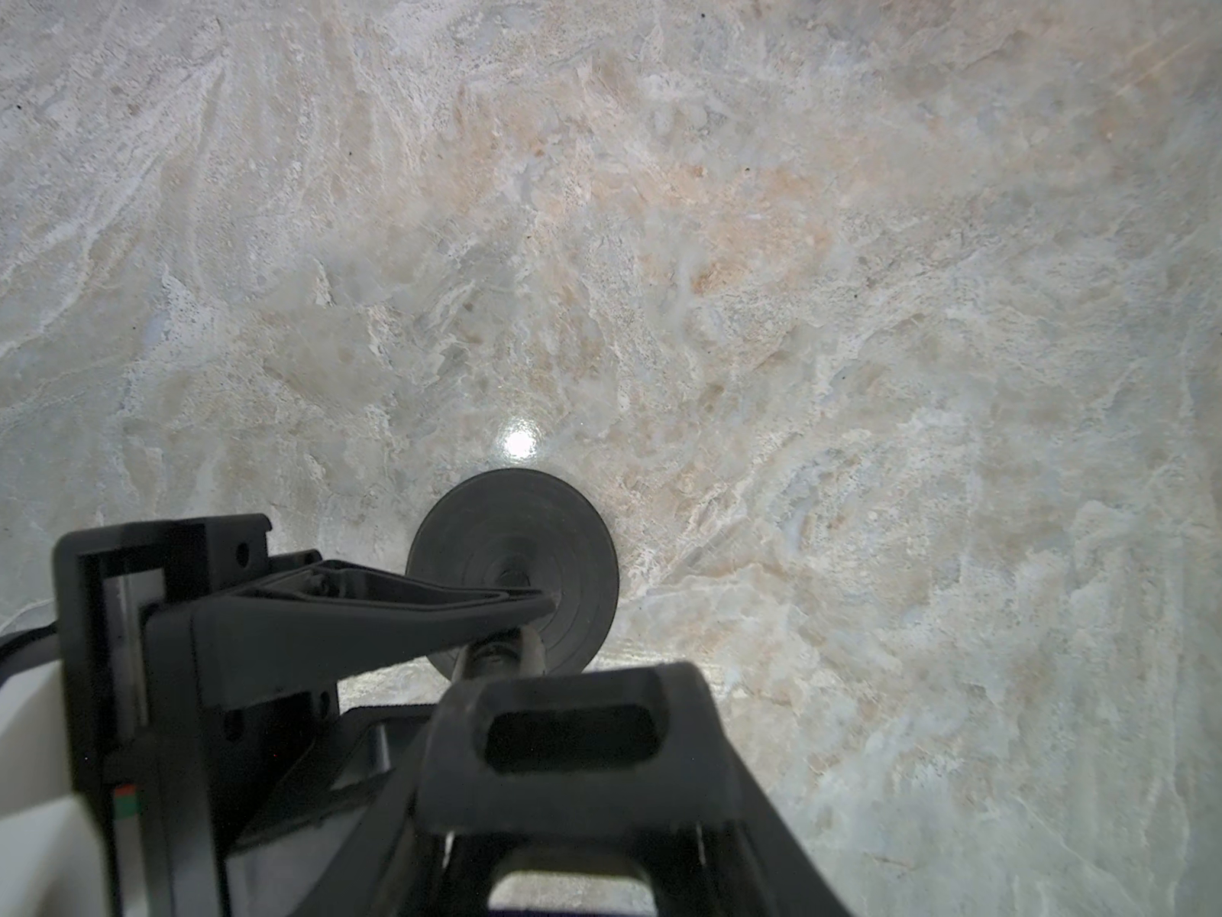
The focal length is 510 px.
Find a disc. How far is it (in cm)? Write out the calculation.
Location: (515, 529)
Endpoints: (442, 498), (613, 616)
Size in pixels = sqrt((613 - 442)**2 + (616 - 498)**2) = 208 px
Real size ~ 11.3 cm
Distance from the camera = focal length * real size / size in pixels = 510 * 11.3 / 208 = 27.7 cm
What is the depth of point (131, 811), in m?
0.103
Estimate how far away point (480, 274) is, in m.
0.295
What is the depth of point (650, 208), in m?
0.307
